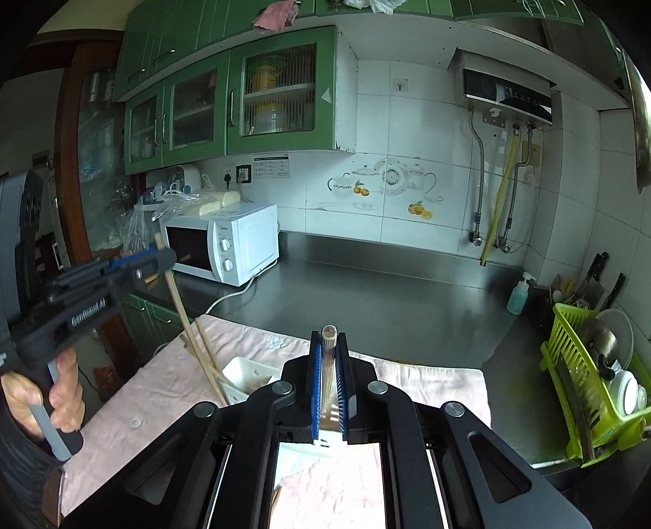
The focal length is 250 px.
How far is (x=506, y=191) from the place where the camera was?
73.8cm

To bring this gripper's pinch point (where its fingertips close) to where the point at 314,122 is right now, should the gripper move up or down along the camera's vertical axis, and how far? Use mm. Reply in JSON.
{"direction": "up", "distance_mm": 465}

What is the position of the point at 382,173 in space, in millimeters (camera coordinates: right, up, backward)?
(226, 402, -904)

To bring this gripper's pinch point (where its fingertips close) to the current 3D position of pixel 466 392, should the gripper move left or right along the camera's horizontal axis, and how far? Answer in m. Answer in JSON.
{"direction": "right", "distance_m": 0.316}

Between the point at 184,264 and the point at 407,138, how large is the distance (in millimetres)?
1028

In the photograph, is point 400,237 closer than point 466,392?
No

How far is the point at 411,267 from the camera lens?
39.53 inches

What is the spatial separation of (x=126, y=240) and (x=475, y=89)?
158.8 cm

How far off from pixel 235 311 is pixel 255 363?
1.366 feet

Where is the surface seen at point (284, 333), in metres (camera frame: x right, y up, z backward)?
(-0.110, -0.153, -0.670)

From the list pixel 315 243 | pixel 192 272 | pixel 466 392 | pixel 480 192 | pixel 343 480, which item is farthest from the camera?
pixel 315 243

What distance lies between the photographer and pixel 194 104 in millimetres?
686

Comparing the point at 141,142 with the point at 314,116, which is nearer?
the point at 314,116

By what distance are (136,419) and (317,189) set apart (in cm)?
100.4

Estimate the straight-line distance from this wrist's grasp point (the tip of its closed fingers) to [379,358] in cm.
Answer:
50.6

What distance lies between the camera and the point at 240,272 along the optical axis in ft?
2.81

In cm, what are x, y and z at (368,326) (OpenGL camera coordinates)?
(12.7, -14.4, -70.8)

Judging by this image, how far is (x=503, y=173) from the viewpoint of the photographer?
0.73 metres

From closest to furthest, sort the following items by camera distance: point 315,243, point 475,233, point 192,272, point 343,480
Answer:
point 343,480 → point 475,233 → point 192,272 → point 315,243

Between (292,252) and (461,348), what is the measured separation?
0.82 meters

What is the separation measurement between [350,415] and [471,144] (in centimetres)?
101.7

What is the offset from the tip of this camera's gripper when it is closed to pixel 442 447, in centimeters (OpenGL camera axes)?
(3.4, -1.4, 7.4)

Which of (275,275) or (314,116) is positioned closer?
(314,116)

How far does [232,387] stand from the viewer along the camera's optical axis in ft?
1.04

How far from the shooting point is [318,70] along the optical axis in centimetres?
52.2

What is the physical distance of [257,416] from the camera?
0.06m

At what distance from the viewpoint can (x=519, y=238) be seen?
79.4cm
